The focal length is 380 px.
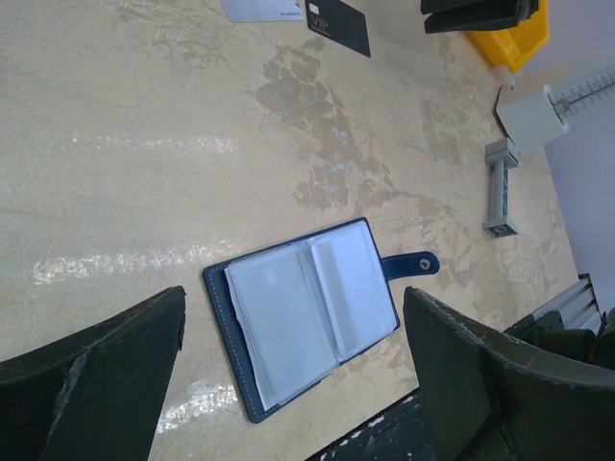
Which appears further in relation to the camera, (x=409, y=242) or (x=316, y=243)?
(x=409, y=242)

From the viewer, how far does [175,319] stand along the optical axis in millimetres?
136

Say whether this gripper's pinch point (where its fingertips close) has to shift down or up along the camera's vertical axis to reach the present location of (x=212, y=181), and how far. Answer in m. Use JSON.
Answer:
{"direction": "up", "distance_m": 0.059}

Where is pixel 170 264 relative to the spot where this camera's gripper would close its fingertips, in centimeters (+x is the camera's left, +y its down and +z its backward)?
(7.7, -0.6, -7.5)

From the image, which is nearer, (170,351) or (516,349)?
(516,349)

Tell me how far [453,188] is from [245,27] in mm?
290

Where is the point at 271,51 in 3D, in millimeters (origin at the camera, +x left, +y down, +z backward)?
(35, -150, -307)

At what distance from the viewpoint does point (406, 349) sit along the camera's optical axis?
1.116ft

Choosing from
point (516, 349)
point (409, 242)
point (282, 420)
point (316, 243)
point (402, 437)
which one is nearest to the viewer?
point (516, 349)

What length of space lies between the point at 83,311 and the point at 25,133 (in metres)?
0.096

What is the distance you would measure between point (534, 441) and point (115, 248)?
20.7 cm

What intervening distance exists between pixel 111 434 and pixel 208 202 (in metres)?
0.170

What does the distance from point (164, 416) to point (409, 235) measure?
26.6 centimetres

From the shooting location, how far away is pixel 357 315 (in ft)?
0.967

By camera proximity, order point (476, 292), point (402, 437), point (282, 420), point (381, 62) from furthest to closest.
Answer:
point (476, 292)
point (381, 62)
point (402, 437)
point (282, 420)

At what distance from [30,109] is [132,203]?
0.221 ft

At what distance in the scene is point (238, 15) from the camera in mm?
293

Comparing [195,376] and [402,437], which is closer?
[195,376]

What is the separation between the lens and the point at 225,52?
27.8 cm

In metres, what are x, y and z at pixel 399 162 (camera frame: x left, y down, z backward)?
(-0.089, -0.074, -0.389)

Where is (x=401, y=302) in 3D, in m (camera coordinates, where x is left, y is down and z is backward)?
(-0.081, 0.064, -0.348)

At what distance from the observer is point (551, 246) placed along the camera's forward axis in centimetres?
61.3

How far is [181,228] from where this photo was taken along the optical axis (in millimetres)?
231

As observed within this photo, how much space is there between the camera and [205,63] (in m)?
0.265

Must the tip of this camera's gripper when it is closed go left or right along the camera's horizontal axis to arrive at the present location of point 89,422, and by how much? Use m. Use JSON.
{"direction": "left", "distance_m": 0.042}

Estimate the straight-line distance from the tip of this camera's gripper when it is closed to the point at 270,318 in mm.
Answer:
107

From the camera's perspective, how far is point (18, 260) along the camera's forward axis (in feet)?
0.584
